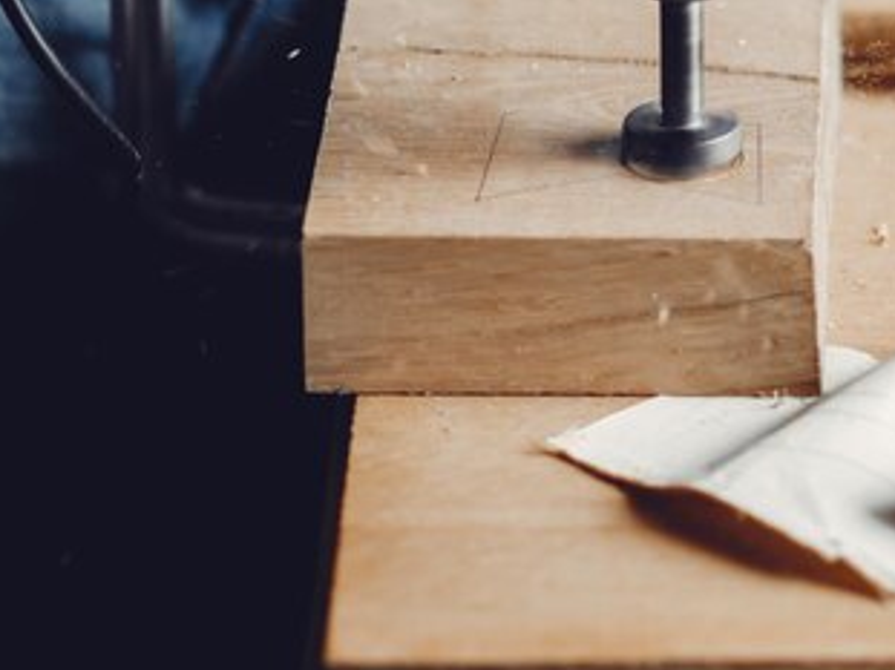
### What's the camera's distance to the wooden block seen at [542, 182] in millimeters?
1060

